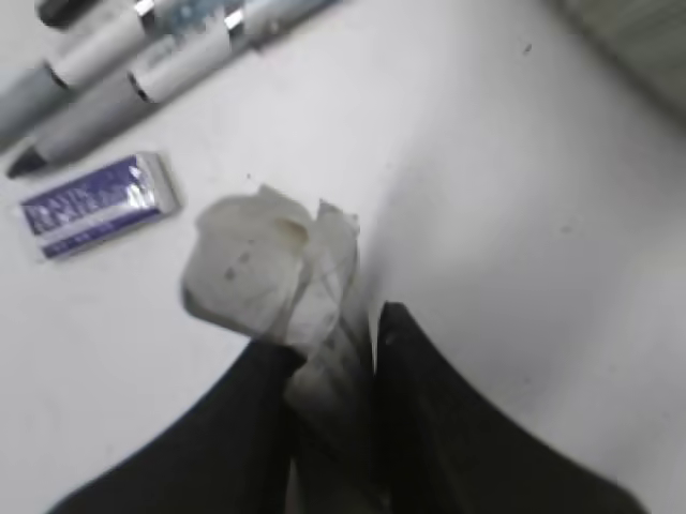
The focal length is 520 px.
camera range gap point (106, 441) over the crumpled waste paper at (263, 273) (meters): 0.090
line length the crumpled waste paper at (263, 273) to point (213, 189) (meters): 0.077
measured depth of point (128, 391) (meters): 0.182
camera range gap point (213, 189) over point (212, 464) (meters): 0.101
